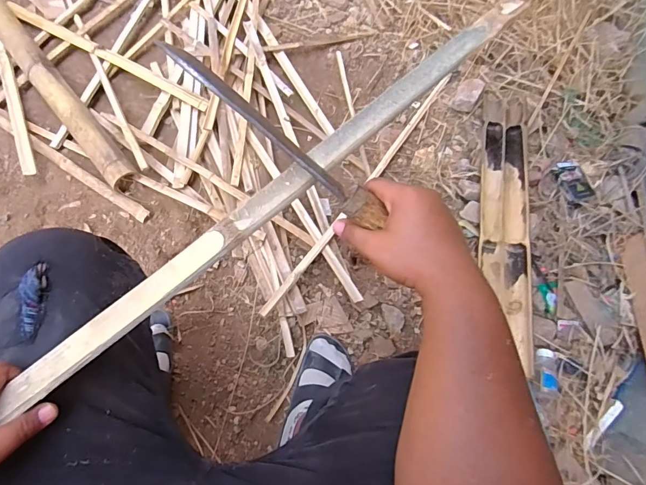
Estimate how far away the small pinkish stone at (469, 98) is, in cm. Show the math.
Edge pixels: (476, 78), (457, 112)
Physical size ≈ 10.1 cm
Size in pixels = √((476 − 457)² + (112 − 78)²) = 39 px
Focal length ≈ 410 px
Depth = focal length × physical size ÷ size in pixels = 410 × 10.1 ÷ 39 = 106.2 cm
